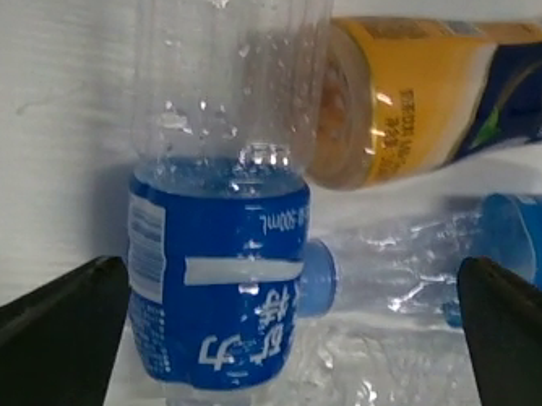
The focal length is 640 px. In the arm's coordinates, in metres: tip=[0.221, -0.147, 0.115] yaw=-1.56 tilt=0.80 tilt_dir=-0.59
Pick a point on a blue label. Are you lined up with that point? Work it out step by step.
Blue label: pixel (215, 262)
Going straight down, the gripper lands at: (207, 214)
Error right in the image ≈ 0.002 m
Error up in the image ≈ -0.016 m
Image right, in the arm's axes = (cos(yaw), sin(yaw)) = (cos(-1.56), sin(-1.56)) = (0.011, -1.000)
Image up, in the arm's axes = (-sin(yaw), cos(yaw)) = (1.000, 0.011)
Move = error right × image right + error up × image up = 0.002 × (0.011, -1.000) + (-0.016) × (1.000, 0.011) = (-0.016, -0.002) m
Goal = tip + move = (0.221, -0.147) + (-0.016, -0.002) = (0.205, -0.149) m
Length of the move = √((-0.016)² + (-0.002)²) = 0.016 m
Lined up (within 0.02 m)? 0.016 < 0.02, so yes
